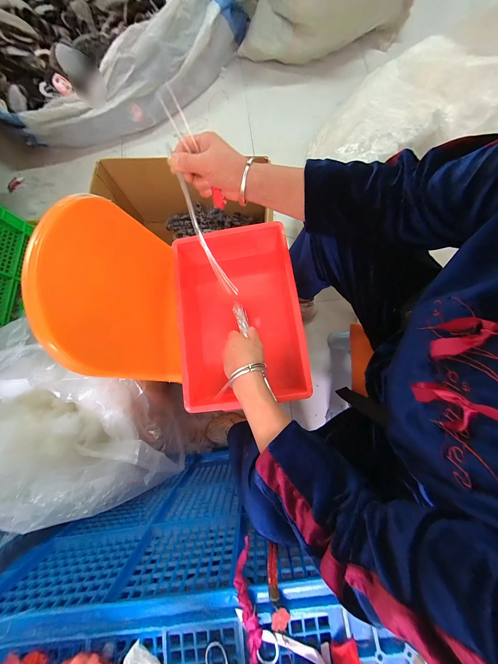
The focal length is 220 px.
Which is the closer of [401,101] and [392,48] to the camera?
[401,101]

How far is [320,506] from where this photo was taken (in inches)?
10.21

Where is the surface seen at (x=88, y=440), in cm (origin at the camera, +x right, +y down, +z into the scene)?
(-39.6, 26.7, 54.7)

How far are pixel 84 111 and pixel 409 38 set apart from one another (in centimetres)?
157.4

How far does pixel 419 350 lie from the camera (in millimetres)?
306

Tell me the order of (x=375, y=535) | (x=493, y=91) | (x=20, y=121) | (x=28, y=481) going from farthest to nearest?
(x=20, y=121) → (x=493, y=91) → (x=28, y=481) → (x=375, y=535)

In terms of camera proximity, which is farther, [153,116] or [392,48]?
[392,48]

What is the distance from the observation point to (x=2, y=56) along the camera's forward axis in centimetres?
85.0

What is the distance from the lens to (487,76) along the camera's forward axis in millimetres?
590

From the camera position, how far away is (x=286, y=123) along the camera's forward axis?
42.23 inches

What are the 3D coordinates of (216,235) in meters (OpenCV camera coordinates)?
(-0.069, -0.206, 0.473)

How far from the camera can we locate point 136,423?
512 millimetres

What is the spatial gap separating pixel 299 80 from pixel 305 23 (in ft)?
0.503

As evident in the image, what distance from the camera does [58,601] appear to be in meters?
0.309

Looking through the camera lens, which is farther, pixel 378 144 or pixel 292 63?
pixel 292 63

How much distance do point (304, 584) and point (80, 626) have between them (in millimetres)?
285

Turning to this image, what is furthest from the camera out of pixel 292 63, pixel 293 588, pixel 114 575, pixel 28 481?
pixel 292 63

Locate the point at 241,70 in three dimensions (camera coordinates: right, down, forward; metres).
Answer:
(-0.033, -1.221, 1.031)

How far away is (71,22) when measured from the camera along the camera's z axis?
0.917m

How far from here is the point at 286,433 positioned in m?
0.303

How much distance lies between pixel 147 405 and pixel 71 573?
28.4 centimetres

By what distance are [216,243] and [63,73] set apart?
3.669 ft

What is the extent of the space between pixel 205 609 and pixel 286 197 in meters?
0.573
